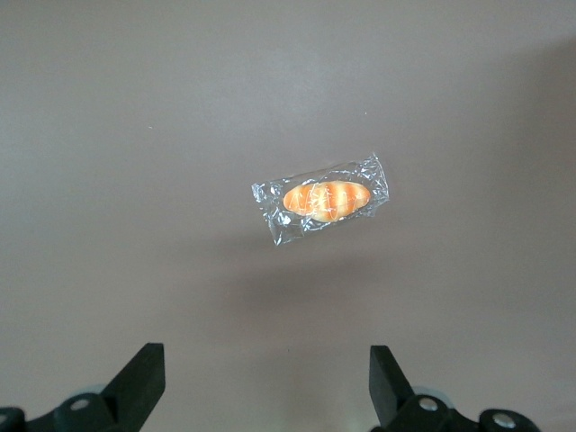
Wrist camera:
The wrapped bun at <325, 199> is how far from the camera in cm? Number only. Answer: 54.2
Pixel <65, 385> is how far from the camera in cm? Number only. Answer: 62.5
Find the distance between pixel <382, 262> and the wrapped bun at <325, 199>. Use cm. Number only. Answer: 14.2
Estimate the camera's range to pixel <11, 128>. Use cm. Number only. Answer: 53.9
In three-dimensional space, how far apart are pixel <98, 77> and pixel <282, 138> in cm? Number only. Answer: 29.1
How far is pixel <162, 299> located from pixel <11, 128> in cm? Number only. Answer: 35.5
